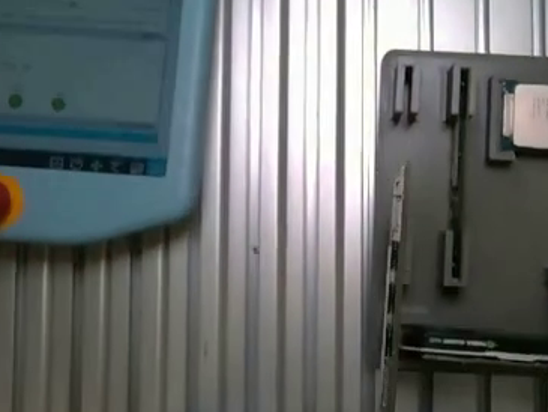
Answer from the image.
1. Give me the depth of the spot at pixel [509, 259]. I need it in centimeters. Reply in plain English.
The range from the camera to the spot at pixel [509, 259] is 38.3 centimeters.
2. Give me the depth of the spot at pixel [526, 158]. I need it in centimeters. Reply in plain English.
The range from the camera to the spot at pixel [526, 158] is 38.7 centimeters.
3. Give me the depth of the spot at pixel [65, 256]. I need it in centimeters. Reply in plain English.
The range from the camera to the spot at pixel [65, 256] is 42.6 centimeters.
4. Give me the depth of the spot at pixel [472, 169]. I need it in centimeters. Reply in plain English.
The range from the camera to the spot at pixel [472, 169] is 39.1 centimeters.
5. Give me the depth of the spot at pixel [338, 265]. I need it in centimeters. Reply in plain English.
The range from the camera to the spot at pixel [338, 265] is 40.5 centimeters.
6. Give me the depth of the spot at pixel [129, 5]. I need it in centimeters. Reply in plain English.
The range from the camera to the spot at pixel [129, 5] is 40.3 centimeters.
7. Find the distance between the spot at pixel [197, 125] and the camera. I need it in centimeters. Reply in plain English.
The depth of the spot at pixel [197, 125] is 38.8 centimeters.
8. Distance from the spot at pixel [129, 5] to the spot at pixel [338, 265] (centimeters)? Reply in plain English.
The distance separating the spot at pixel [338, 265] and the spot at pixel [129, 5] is roughly 22.1 centimeters.
